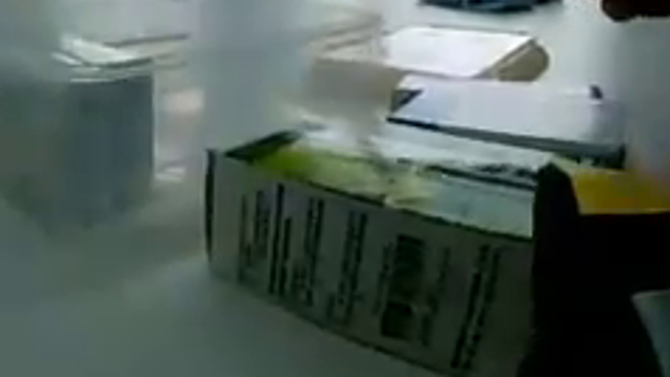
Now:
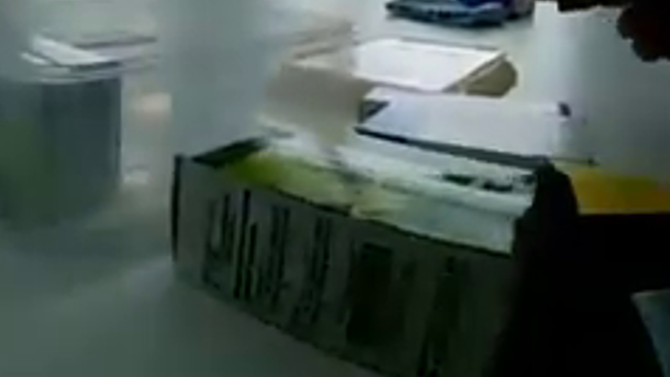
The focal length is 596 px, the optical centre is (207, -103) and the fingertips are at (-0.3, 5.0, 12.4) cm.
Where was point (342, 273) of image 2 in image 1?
[375, 265]
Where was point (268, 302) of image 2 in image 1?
[303, 296]
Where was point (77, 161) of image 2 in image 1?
[109, 160]
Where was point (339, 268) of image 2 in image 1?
[373, 260]
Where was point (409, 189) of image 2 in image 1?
[442, 177]
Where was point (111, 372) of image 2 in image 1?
[145, 371]
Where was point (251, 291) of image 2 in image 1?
[286, 285]
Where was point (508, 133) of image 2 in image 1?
[539, 118]
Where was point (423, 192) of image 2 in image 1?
[456, 180]
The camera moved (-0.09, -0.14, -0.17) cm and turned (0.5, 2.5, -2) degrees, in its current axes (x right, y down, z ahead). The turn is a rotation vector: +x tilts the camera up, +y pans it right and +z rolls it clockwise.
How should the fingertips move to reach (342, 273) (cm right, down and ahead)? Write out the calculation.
Match in image 1: (375, 265)
Lens distortion: too large to triangulate
Depth by eye ~ 14.2 cm
Right of the camera ~ 3.8 cm
Down from the camera ~ 10.7 cm
Offset = (right, down, depth) - fingertips = (3.8, 10.7, 14.2) - (-0.3, 5.0, 12.4) = (4.1, 5.7, 1.8) cm
If I closed now, would that point be between the fingertips? no
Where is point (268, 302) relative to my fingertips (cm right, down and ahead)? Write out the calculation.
Match in image 1: (303, 296)
Lens distortion: too large to triangulate
Depth by eye ~ 15.8 cm
Right of the camera ~ 2.0 cm
Down from the camera ~ 13.0 cm
Offset = (right, down, depth) - fingertips = (2.0, 13.0, 15.8) - (-0.3, 5.0, 12.4) = (2.3, 8.0, 3.4) cm
If I closed now, would that point be between the fingertips? no
